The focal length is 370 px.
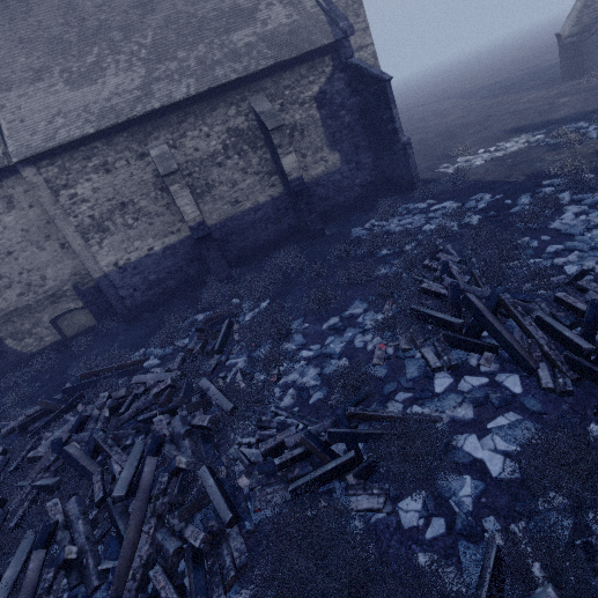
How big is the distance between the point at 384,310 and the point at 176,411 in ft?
17.0

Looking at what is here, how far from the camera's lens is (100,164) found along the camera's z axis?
13.5 metres

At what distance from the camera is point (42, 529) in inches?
255

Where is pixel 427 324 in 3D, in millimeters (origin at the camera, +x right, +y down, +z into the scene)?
(2639, 496, 7497)

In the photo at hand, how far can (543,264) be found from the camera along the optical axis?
750 centimetres

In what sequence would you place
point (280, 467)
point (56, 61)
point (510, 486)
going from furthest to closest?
point (56, 61), point (280, 467), point (510, 486)

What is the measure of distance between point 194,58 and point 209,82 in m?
1.41

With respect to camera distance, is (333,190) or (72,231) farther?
(333,190)

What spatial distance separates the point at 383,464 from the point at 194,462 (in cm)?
338

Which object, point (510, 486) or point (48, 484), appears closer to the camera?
point (510, 486)

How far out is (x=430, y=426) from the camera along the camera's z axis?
5322 millimetres

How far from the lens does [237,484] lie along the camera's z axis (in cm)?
629

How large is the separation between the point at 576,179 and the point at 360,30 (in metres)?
12.4

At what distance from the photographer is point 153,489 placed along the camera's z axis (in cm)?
643

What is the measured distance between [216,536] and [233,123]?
13.6 meters

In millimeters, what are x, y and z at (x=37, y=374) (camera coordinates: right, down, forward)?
(-9920, 2793, 14875)

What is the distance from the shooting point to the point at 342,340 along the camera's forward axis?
337 inches

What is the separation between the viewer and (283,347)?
366 inches

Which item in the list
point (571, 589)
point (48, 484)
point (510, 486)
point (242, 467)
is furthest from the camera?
point (48, 484)

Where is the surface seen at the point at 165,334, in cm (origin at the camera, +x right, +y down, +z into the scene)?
(-429, 111, 1240)

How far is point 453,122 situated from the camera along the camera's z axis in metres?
27.5

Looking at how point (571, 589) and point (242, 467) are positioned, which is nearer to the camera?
point (571, 589)

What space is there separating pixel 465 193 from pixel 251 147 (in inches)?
341
